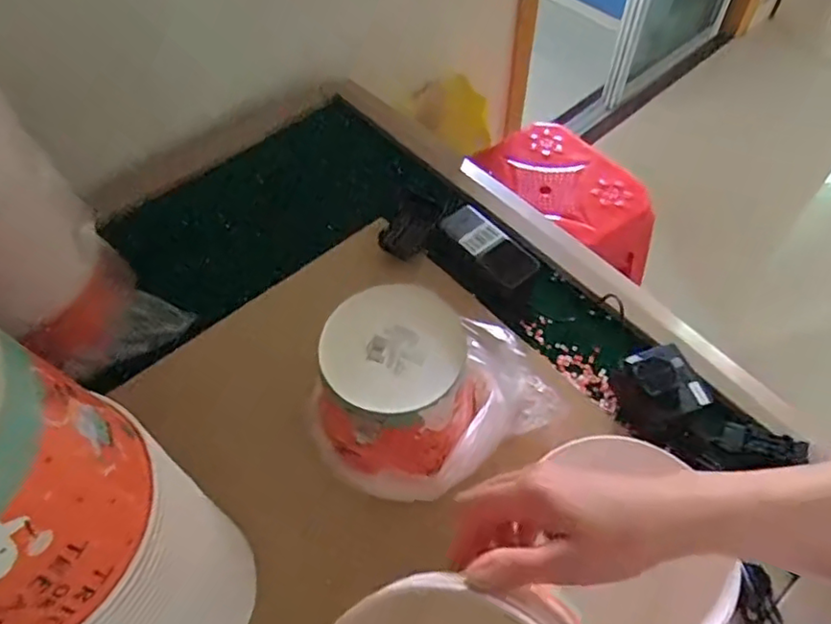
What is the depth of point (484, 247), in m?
0.753
